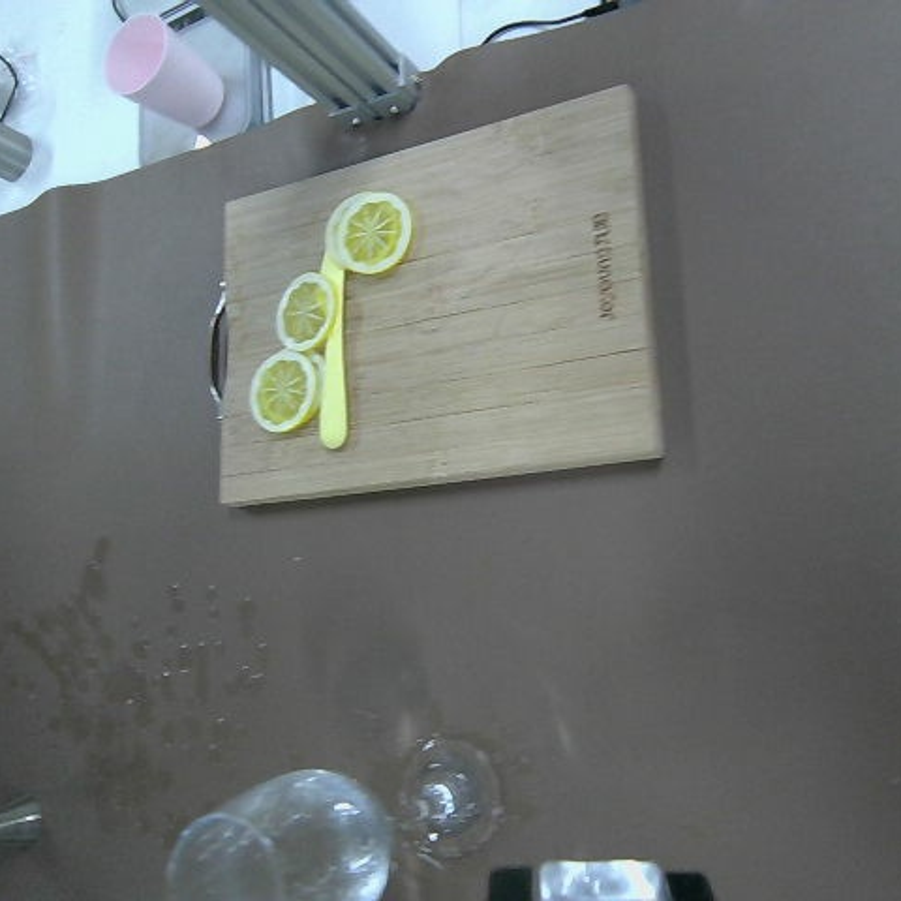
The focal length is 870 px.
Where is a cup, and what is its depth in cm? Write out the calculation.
Location: (152, 66)
Opposite edges: (139, 102), (191, 48)
Size in pixels = sqrt((191 - 139)^2 + (102 - 48)^2) = 75 px
True size ≈ 6.6 cm
Distance = focal length * true size / size in pixels = 870 * 6.6 / 75 = 76.6 cm
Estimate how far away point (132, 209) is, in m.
0.744
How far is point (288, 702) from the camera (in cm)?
59.8
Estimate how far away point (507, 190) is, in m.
0.568
